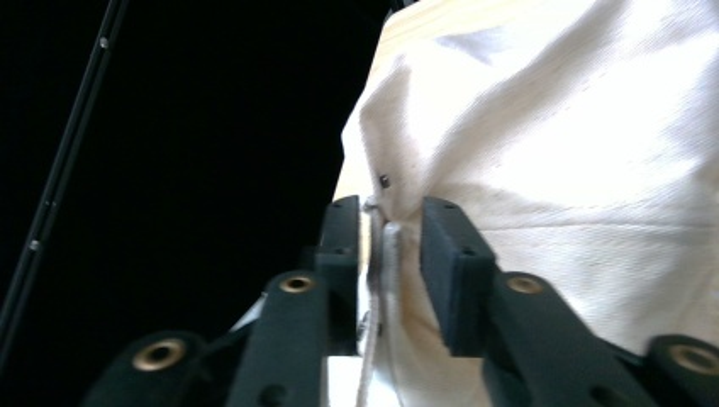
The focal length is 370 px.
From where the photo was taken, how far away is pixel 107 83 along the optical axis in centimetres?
95.5

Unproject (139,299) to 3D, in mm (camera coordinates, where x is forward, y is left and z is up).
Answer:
(1076, 643, -283)

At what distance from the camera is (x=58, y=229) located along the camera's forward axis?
943 mm

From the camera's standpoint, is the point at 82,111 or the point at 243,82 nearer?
the point at 82,111

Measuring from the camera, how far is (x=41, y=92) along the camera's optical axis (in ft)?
2.916

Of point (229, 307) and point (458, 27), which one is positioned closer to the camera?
point (458, 27)

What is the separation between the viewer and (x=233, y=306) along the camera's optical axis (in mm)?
1242

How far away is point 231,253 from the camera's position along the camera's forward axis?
3.965ft

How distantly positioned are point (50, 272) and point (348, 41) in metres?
1.144

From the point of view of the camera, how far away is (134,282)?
1.060 metres

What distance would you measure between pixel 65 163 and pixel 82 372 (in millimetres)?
582

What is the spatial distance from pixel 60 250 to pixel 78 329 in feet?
0.759

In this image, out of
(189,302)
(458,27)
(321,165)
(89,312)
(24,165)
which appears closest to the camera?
(458,27)

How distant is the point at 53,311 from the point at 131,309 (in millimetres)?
177

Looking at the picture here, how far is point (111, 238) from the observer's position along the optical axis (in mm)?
1009

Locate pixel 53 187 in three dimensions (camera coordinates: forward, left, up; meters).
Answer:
(0.924, 0.772, 0.040)

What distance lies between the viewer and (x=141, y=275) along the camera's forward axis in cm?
106.7
